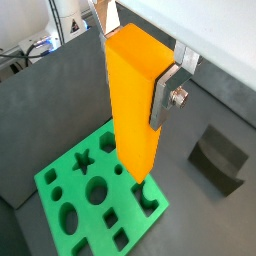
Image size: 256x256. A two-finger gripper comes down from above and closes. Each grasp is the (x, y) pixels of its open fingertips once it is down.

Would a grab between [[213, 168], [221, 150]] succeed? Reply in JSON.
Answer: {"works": false, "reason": "finger_hits_object"}

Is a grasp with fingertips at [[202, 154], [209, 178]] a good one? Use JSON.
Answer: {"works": false, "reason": "finger_hits_object"}

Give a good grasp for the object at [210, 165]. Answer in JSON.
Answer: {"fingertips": [[195, 165], [207, 150]]}

